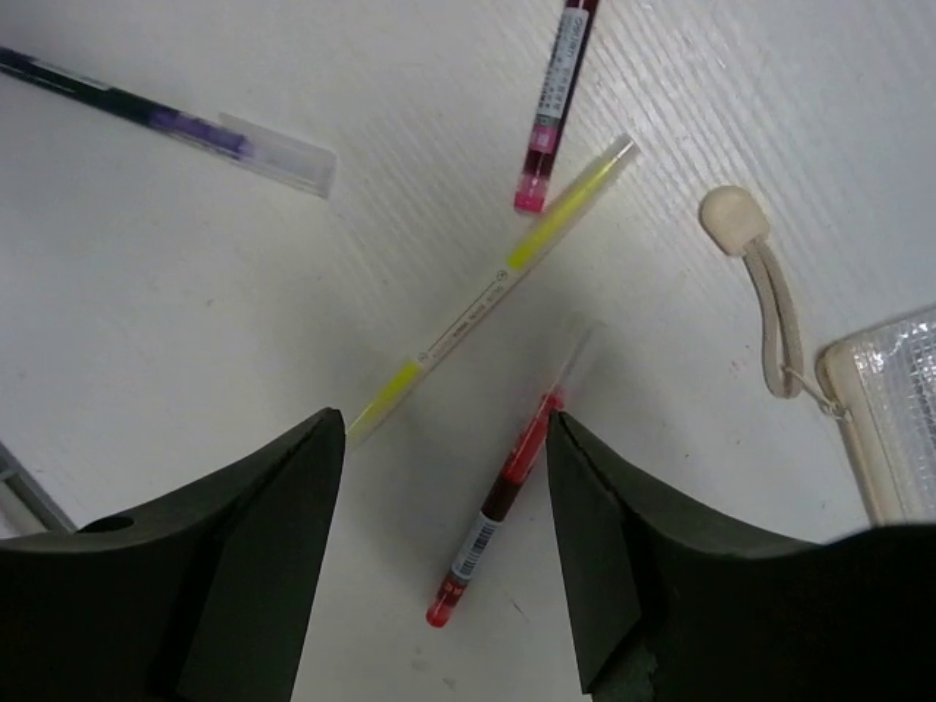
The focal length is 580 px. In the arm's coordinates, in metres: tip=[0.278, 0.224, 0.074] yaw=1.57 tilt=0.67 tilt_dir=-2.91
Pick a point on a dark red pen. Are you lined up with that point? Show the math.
Dark red pen: pixel (571, 37)
Going straight down, the gripper lands at: (481, 366)
Gap right in the picture ≈ 0.027 m
Gap up in the picture ≈ 0.104 m
Picture right, in the arm's axes = (cos(yaw), sin(yaw)) = (cos(1.57), sin(1.57)) = (0.001, 1.000)
Picture up, in the arm's axes = (-sin(yaw), cos(yaw)) = (-1.000, 0.001)
Move = gap right · picture right + gap up · picture up = 0.027 · (0.001, 1.000) + 0.104 · (-1.000, 0.001) = (-0.104, 0.027) m
Target = tip + move = (0.278, 0.224) + (-0.104, 0.027) = (0.174, 0.251) m
Length of the move = √((-0.104)² + 0.027²) = 0.107 m
Lined up (within 0.02 m)? 0.107 ≥ 0.02, so no
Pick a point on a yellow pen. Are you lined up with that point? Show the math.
Yellow pen: pixel (571, 205)
Going straight down, the gripper lands at: (481, 366)
Gap right in the picture ≈ 0.029 m
Gap up in the picture ≈ 0.056 m
Picture right, in the arm's axes = (cos(yaw), sin(yaw)) = (cos(1.57), sin(1.57)) = (0.001, 1.000)
Picture up, in the arm's axes = (-sin(yaw), cos(yaw)) = (-1.000, 0.001)
Move = gap right · picture right + gap up · picture up = 0.029 · (0.001, 1.000) + 0.056 · (-1.000, 0.001) = (-0.056, 0.029) m
Target = tip + move = (0.278, 0.224) + (-0.056, 0.029) = (0.222, 0.253) m
Length of the move = √((-0.056)² + 0.029²) = 0.063 m
Lined up (within 0.02 m)? 0.063 ≥ 0.02, so no
